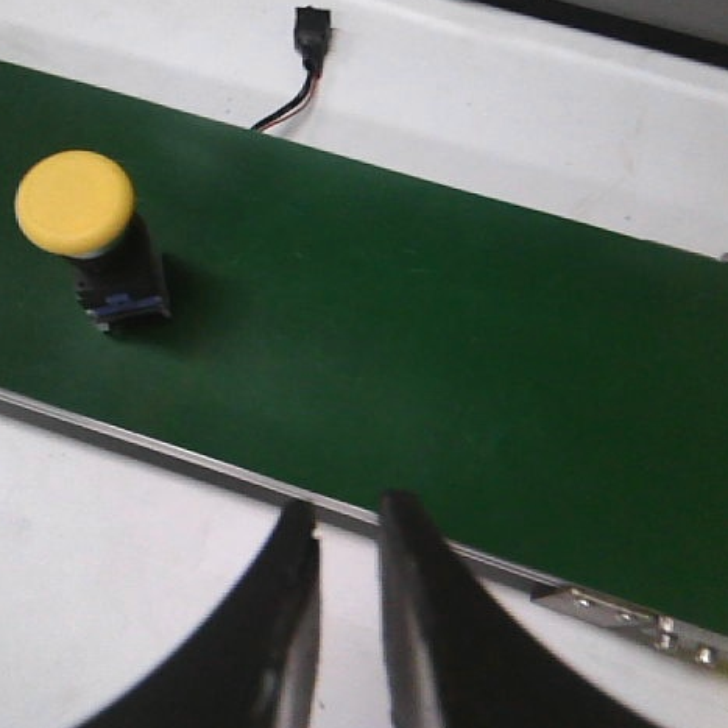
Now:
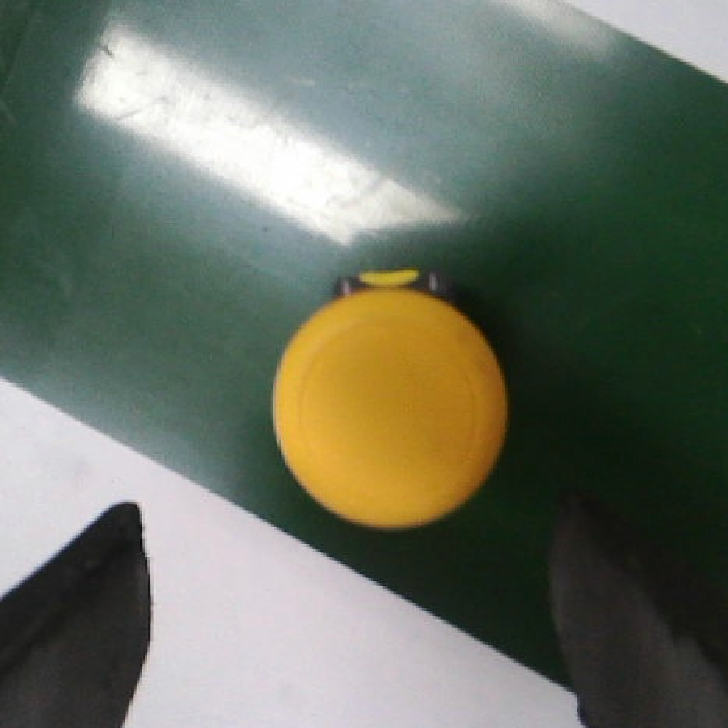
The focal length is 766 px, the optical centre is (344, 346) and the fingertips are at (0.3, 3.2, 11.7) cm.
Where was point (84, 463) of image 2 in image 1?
[26, 520]
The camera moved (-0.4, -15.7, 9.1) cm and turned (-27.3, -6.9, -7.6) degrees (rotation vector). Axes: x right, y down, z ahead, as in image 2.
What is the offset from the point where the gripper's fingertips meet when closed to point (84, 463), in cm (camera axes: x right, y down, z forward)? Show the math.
In image 1: (26, 520)
Lens distortion: small
Corrected for the turn = (26, 520) rotated by (27.3, 6.9, 7.6) degrees = (131, 112)
Parallax in y = 112 - 463 = -351 px
Pixels from centre = 112 - 346 = -234 px
Depth = (focal length * move down - pixels from centre * move ahead) / parallax = (766 * (-15.7) - (-234) * 9.1) / (-351) = (-12026.2 - (-2129.4)) / (-351) = -9896.8 / (-351) = 28.2 cm
Right of the camera = (x - centre x) * depth / focal length = (84 - 344) * 28.2 / 766 = -9.6 cm
Down from the camera = (y - centre y) * depth / focal length = (463 - 346) * 28.2 / 766 = 4.3 cm
From the fingertips = (right, down, depth) - fingertips = (-9.6, 4.3, 28.2) - (0.3, 3.2, 11.7) = (-9.9, 1.1, 16.5) cm
Between the fingers? no
